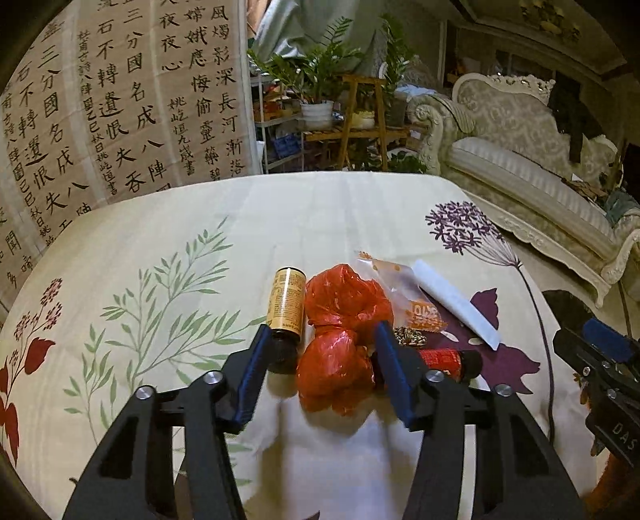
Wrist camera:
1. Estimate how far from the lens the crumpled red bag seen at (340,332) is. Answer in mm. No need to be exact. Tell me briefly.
Close to 122 millimetres.
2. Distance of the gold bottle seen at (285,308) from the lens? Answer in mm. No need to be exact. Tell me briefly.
Roughly 149 millimetres from the viewpoint.
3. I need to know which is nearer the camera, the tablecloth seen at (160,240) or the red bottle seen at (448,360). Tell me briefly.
The red bottle, by the look of it.
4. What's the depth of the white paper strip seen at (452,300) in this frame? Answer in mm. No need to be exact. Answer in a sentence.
It's about 164 millimetres away.
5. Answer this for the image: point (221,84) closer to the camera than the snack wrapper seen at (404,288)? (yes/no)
no
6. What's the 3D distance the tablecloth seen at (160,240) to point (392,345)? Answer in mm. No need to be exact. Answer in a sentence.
The distance is about 265 millimetres.
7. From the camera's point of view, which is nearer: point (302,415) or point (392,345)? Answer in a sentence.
The closer one is point (392,345).
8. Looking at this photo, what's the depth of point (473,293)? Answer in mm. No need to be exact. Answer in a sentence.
Point (473,293) sits about 179 millimetres away.
